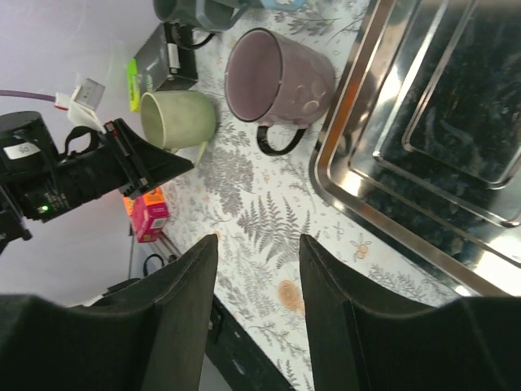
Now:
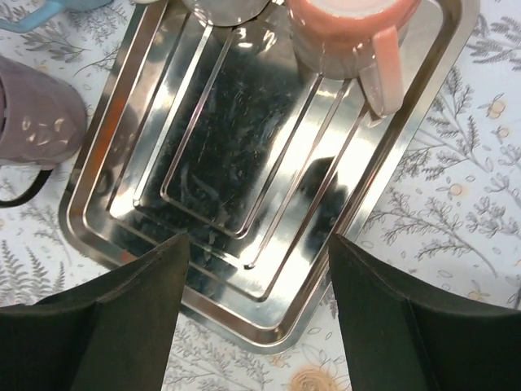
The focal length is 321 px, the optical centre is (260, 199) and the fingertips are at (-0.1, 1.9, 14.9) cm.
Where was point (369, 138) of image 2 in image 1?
out of view
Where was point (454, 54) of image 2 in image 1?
out of view
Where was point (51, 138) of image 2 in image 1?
[308, 98]
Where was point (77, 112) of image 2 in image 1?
[328, 75]
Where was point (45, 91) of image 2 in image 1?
[307, 58]
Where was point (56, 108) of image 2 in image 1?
[313, 72]
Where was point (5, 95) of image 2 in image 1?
[281, 63]
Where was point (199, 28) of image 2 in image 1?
out of view
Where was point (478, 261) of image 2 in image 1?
out of view
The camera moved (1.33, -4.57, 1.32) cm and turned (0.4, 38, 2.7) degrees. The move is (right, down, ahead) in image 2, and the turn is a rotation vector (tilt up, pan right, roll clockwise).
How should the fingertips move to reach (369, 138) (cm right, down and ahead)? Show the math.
Same point in image 1: out of view, so can't triangulate
Estimated depth ≈ 26.1 cm
Right of the camera = (x − centre x) × depth / focal length = (369 − 260) × 26.1 / 321 = 8.9 cm
Down from the camera = (y − centre y) × depth / focal length = (138 − 199) × 26.1 / 321 = -5.0 cm
Offset = (right, down, depth) − fingertips = (8.9, -5.0, 26.1) − (-0.1, 1.9, 14.9) = (9.0, -6.9, 11.2) cm
Would closing now pinch that exact spot? no
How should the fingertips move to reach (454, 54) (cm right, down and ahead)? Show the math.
Same point in image 1: out of view, so can't triangulate
Estimated depth ≈ 23.8 cm
Right of the camera ≈ 14.6 cm
Down from the camera ≈ -10.9 cm
Offset = (right, down, depth) − fingertips = (14.6, -10.9, 23.8) − (-0.1, 1.9, 14.9) = (14.7, -12.8, 8.9) cm
Would closing now pinch that exact spot? no
